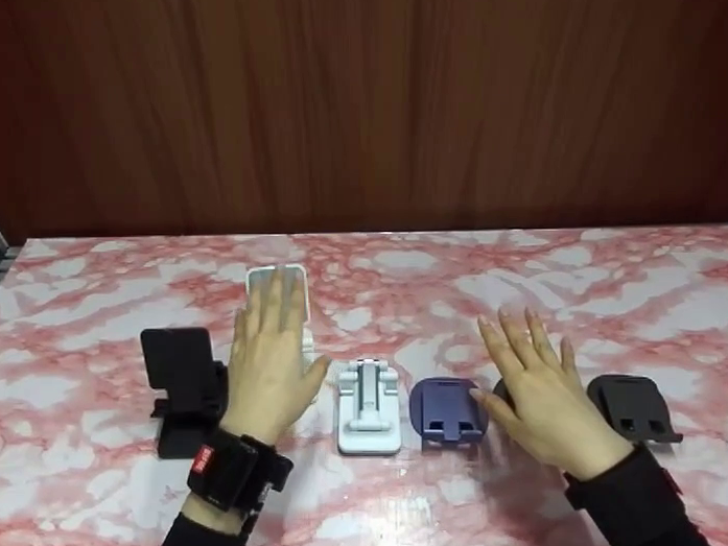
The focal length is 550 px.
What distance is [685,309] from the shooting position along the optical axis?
2.332 feet

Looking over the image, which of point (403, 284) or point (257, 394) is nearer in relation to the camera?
point (257, 394)

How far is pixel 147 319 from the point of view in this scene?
701 mm

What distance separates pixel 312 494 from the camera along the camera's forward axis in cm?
52.8

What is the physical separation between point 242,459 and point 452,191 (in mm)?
530

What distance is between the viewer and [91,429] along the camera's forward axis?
0.579 meters

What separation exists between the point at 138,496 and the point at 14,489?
0.131 meters

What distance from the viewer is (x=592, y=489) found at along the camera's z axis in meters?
0.404

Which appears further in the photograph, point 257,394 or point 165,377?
point 165,377

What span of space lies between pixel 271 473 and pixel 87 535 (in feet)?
0.738

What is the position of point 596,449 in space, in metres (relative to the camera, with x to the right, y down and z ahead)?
(0.174, 0.132, 0.414)

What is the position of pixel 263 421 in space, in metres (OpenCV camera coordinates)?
(-0.079, 0.117, 0.421)

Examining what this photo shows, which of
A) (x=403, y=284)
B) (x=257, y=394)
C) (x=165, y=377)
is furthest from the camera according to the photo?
(x=403, y=284)

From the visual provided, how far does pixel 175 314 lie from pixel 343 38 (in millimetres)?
397

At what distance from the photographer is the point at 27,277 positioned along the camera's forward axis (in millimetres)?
753

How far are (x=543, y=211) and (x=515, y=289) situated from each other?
0.521 ft

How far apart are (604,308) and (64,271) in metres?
0.733

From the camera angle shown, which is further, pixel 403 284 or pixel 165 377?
pixel 403 284

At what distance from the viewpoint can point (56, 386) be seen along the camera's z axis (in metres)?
0.619

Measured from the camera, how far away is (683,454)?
0.567 m

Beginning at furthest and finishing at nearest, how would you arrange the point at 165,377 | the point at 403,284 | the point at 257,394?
the point at 403,284
the point at 165,377
the point at 257,394

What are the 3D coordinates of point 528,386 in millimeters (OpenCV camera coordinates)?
(138, 96, 466)

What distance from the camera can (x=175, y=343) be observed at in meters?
0.532
